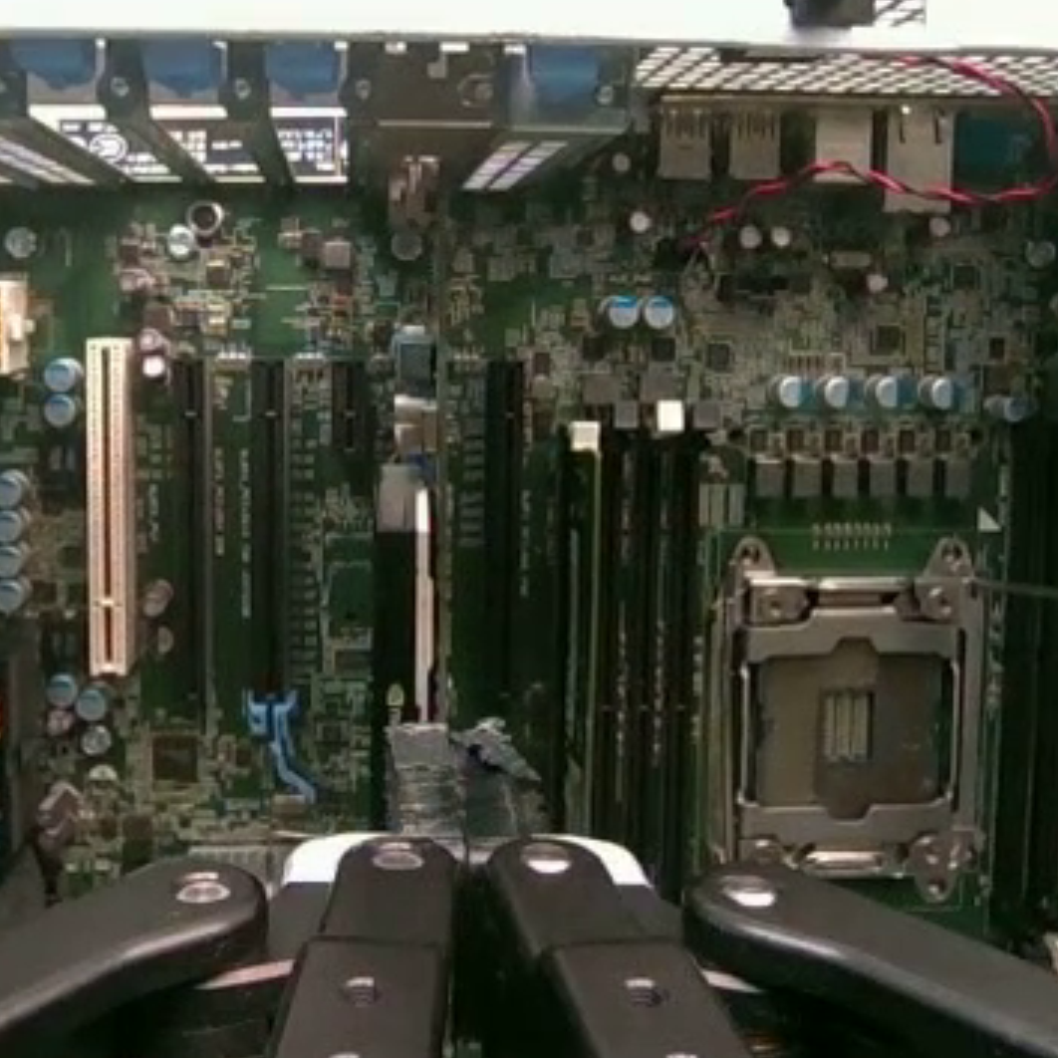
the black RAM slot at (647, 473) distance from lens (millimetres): 310
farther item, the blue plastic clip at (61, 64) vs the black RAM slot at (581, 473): black RAM slot
